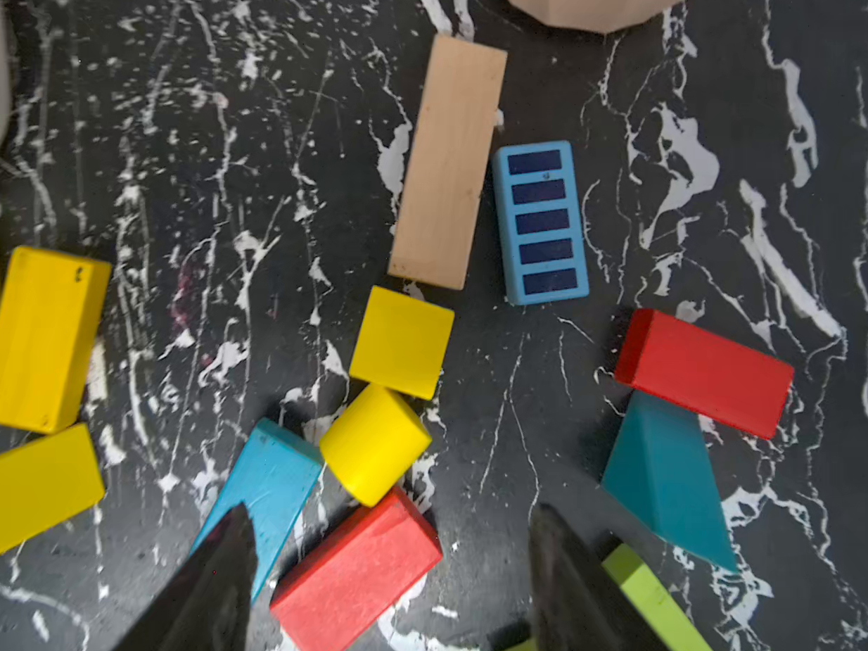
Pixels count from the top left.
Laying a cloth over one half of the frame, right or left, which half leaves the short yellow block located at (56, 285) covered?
left

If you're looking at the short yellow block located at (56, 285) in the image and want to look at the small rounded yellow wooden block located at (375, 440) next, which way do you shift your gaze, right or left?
right

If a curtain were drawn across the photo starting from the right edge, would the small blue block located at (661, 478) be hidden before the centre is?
yes

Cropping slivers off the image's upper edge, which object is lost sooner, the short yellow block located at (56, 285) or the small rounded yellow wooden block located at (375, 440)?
the short yellow block

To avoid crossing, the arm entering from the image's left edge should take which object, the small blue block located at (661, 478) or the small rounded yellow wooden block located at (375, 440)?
the small rounded yellow wooden block

